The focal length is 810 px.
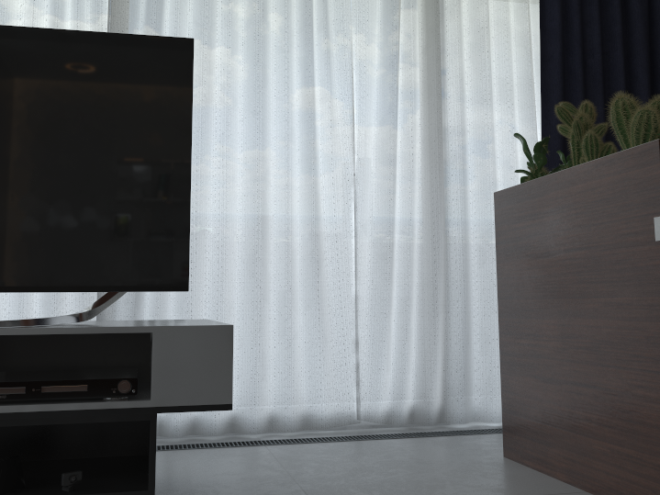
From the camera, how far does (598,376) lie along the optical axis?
7.73 ft

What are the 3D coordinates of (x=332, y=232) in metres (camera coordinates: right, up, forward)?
(0.01, 0.07, 3.67)

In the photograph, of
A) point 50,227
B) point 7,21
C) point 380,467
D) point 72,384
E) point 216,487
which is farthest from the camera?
point 7,21

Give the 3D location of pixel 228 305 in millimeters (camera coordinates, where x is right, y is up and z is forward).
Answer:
(-437, -246, 3533)

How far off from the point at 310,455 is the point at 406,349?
0.80m

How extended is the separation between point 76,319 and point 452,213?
204 centimetres

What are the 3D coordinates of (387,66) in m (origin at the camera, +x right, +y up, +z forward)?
(0.27, 0.85, 3.74)

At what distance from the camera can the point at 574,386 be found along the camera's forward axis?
8.17 ft

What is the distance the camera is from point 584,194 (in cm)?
241

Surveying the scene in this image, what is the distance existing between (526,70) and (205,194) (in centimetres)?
167

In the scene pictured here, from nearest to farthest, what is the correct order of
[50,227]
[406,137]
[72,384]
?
[72,384]
[50,227]
[406,137]

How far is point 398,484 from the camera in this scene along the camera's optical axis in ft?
8.43

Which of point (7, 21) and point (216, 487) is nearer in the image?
point (216, 487)

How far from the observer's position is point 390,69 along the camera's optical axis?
372 centimetres

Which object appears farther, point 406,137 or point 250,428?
point 406,137

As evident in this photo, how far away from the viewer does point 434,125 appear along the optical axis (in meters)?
3.77

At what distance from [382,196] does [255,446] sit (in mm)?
1222

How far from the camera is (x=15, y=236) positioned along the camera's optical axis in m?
2.11

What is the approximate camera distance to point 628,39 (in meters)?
4.04

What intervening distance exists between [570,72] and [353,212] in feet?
4.33

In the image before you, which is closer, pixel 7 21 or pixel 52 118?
pixel 52 118

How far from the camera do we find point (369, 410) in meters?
3.64

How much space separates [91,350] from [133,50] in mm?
861
